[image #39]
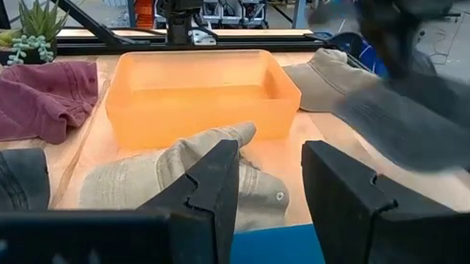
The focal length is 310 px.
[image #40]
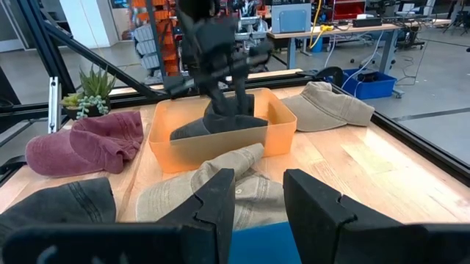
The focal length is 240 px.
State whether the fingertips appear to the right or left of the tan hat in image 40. left
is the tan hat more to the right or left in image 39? left
